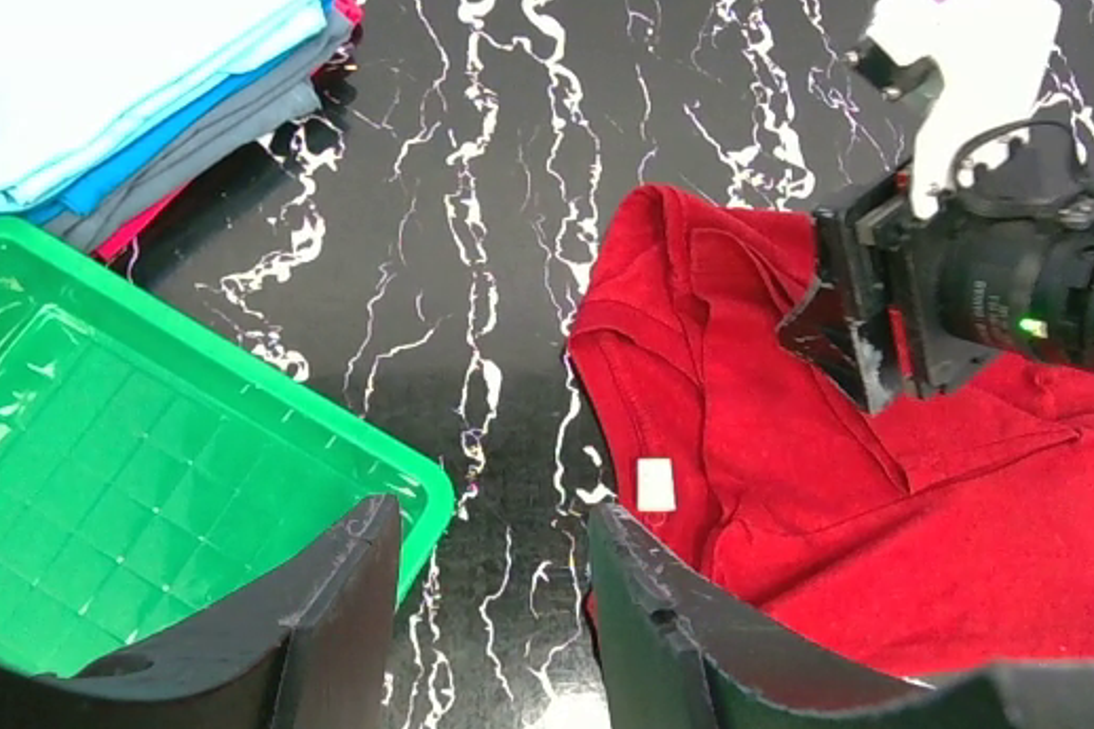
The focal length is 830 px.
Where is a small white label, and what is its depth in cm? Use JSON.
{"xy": [653, 468], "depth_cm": 41.3}
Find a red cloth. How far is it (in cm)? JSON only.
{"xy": [968, 529], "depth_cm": 42.2}
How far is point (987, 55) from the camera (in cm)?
26.9
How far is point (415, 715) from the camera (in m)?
0.38
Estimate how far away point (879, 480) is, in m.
0.43
